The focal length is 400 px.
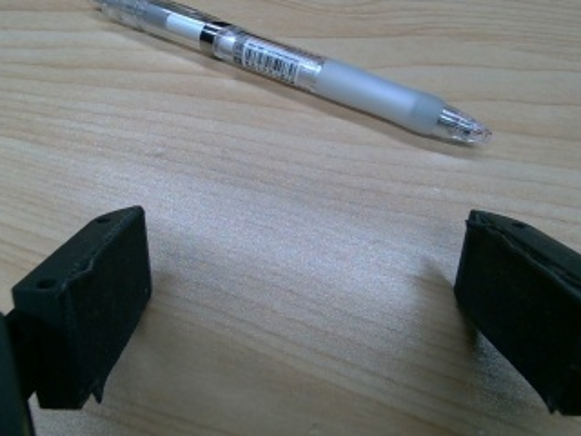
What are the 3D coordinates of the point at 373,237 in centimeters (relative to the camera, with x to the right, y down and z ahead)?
(2.3, 0.5, 11.0)

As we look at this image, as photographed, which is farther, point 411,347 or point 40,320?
point 411,347

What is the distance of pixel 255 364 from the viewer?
0.094 meters

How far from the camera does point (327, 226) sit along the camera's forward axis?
0.111 m

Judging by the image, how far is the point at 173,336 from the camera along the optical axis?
9.5 cm

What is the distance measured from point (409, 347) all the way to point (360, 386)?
0.051ft

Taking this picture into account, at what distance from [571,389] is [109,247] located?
0.265 feet

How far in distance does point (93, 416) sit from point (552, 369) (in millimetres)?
92

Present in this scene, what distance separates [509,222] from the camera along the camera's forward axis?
0.083 meters

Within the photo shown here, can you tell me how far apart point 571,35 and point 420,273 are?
0.119 m

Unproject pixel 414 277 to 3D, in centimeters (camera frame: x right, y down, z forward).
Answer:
(3.3, 1.6, 10.6)

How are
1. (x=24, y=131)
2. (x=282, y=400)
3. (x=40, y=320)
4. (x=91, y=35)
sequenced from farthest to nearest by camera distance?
(x=91, y=35)
(x=24, y=131)
(x=282, y=400)
(x=40, y=320)

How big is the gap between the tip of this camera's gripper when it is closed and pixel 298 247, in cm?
0.5

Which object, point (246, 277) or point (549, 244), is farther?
point (246, 277)

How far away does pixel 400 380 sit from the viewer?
9.4cm

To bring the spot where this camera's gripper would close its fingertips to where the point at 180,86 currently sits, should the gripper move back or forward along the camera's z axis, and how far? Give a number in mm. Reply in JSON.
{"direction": "forward", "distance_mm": 20}

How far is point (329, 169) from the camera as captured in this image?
120 mm

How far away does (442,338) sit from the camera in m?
0.099

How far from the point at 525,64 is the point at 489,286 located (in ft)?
0.338

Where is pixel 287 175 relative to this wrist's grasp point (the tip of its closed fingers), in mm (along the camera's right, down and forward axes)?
(-4, -19, 5)

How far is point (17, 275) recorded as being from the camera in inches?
3.92

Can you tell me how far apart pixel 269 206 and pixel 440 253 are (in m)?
0.049

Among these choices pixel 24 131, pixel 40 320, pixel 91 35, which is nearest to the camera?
pixel 40 320

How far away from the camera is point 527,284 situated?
0.235 ft

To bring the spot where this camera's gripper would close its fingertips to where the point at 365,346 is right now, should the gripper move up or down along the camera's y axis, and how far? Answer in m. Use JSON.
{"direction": "down", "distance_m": 0.025}

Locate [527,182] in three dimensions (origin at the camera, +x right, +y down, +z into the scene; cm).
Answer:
(7.1, -1.1, 12.1)

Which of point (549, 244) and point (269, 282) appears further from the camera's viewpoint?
point (269, 282)
